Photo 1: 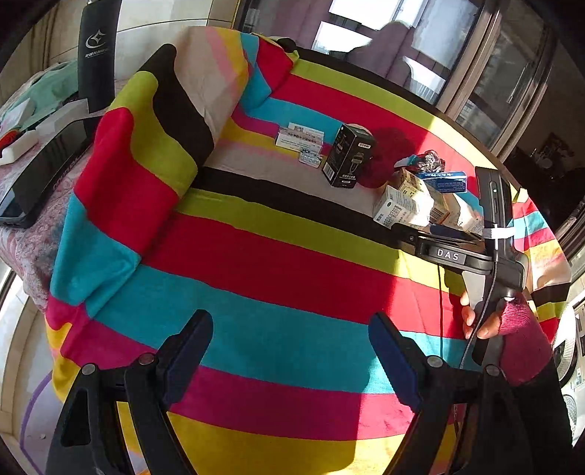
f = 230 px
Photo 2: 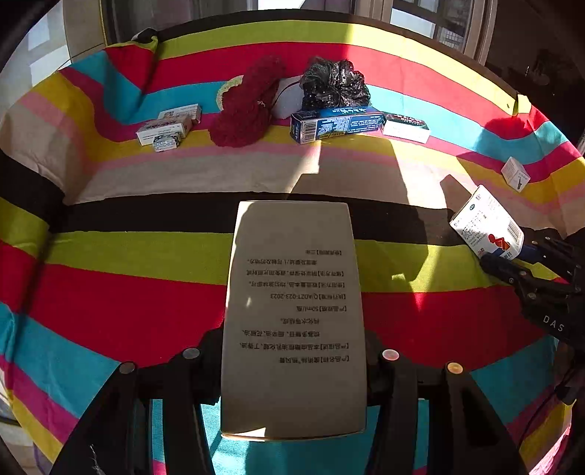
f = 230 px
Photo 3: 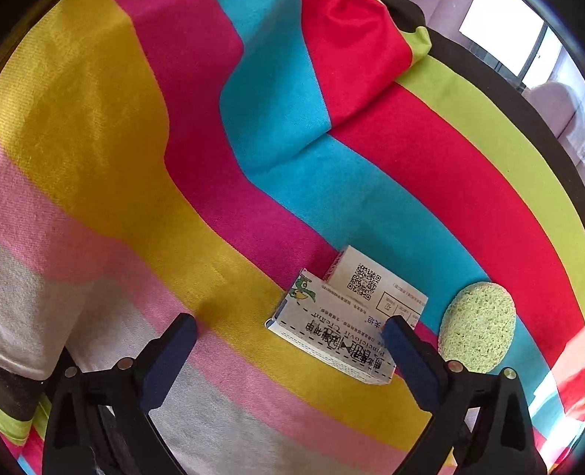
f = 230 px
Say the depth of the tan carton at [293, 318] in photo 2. 73 mm
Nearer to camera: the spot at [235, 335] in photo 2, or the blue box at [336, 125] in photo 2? the spot at [235, 335] in photo 2
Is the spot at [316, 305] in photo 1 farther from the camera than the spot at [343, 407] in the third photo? yes
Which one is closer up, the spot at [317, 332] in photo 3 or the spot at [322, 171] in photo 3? the spot at [317, 332] in photo 3
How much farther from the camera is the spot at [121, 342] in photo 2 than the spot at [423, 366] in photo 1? 60 mm
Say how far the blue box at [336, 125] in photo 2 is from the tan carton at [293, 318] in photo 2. 251 mm
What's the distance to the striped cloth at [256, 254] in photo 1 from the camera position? 202 mm
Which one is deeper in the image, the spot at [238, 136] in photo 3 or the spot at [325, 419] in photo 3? the spot at [238, 136] in photo 3
